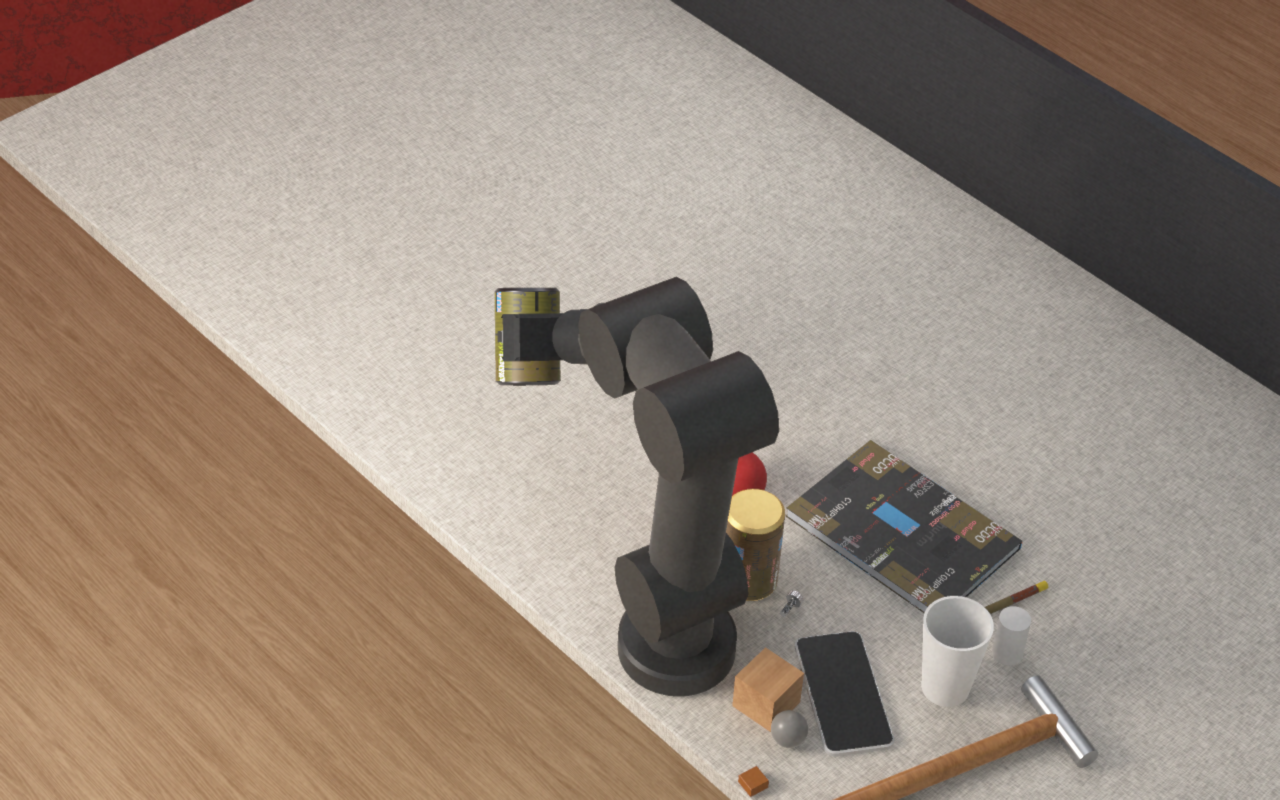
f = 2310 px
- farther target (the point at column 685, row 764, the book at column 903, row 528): the point at column 685, row 764
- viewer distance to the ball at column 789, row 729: 2.4 meters
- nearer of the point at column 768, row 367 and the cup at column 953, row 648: the cup at column 953, row 648
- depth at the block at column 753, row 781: 2.4 meters
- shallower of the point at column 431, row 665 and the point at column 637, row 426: the point at column 637, row 426
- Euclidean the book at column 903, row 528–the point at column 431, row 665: 1.2 meters
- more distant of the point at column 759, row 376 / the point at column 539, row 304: the point at column 539, row 304
